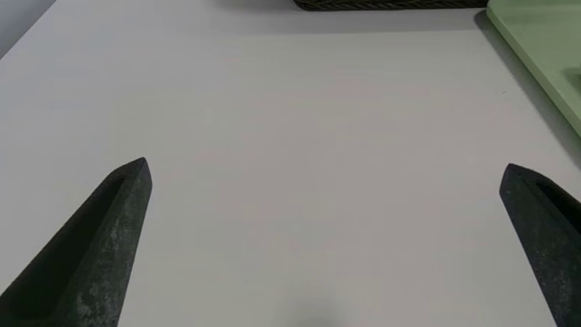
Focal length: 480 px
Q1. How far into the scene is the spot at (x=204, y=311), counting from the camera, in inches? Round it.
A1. About 8 in

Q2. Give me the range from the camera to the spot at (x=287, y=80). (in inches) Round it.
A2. About 14 in

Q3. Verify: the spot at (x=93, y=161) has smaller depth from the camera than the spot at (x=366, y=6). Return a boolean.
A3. True

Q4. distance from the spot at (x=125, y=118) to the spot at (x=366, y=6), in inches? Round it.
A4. About 10 in

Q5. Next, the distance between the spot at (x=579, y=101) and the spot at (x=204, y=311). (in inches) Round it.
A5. About 11 in

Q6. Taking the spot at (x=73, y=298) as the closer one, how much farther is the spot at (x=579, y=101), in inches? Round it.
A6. About 10 in

